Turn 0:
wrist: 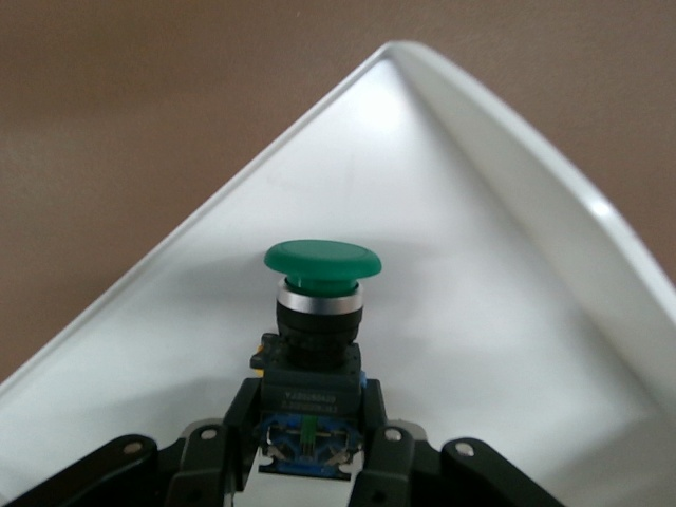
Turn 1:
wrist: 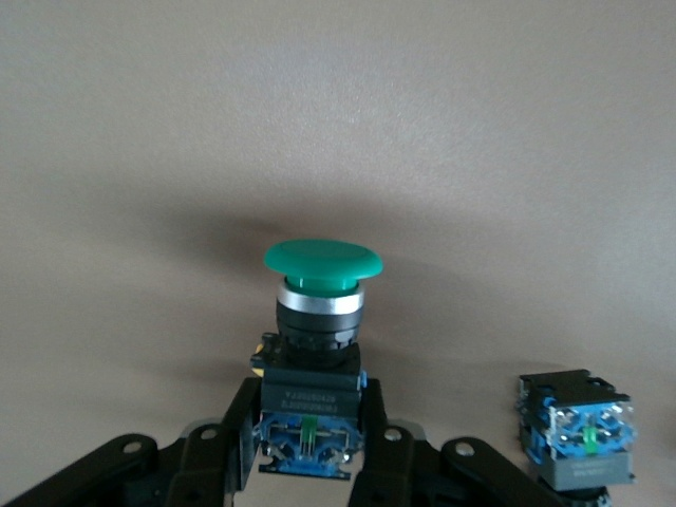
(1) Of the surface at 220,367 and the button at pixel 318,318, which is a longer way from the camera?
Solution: The surface at 220,367 is further.
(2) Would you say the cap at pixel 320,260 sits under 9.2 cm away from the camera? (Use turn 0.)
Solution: no
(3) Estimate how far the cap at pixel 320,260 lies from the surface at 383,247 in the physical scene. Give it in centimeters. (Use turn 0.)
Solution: 9.8 cm
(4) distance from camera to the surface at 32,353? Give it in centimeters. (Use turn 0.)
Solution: Maybe 25.7 cm.
